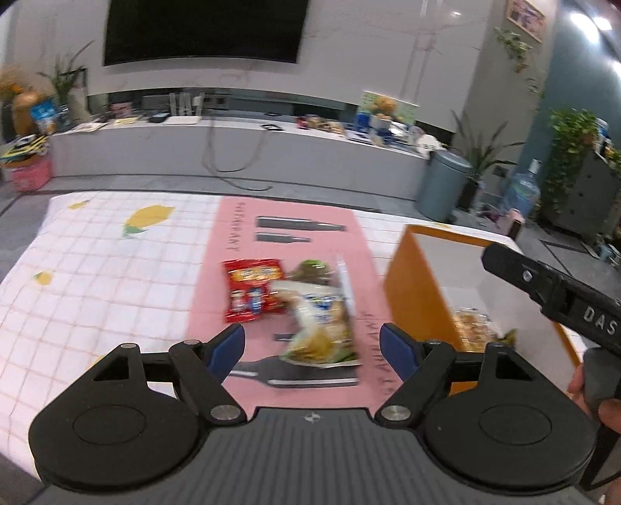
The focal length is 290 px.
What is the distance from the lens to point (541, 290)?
0.359 feet

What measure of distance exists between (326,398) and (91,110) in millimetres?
2181

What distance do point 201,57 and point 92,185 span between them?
37.63 inches

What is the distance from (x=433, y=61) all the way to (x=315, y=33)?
0.763 metres

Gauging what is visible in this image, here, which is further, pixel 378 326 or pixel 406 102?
pixel 406 102

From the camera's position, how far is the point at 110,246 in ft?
1.330

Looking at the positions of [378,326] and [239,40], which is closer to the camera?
[378,326]

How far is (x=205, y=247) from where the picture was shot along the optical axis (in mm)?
452

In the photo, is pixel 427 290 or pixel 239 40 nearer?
pixel 427 290

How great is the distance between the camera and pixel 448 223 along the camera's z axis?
5.313ft

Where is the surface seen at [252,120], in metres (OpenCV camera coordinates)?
(-0.349, -0.798, 1.515)

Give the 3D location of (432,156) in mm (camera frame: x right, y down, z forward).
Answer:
(694, -596, 1512)

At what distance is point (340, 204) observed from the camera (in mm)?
1544

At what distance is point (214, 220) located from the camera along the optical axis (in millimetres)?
514

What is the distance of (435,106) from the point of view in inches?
63.44

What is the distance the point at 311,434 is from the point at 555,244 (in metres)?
2.841

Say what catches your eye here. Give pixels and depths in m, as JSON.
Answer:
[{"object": "dark green packet", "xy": [313, 270], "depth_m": 0.392}, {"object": "orange-rimmed box", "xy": [413, 295], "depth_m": 0.349}, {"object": "checked tablecloth", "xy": [97, 280], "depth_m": 0.348}, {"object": "pale snack bag", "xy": [322, 324], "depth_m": 0.318}, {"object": "red snack packet", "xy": [251, 289], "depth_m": 0.368}, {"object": "pink mat", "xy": [208, 295], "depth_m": 0.379}]

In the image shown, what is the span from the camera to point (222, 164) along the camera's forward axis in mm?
1478
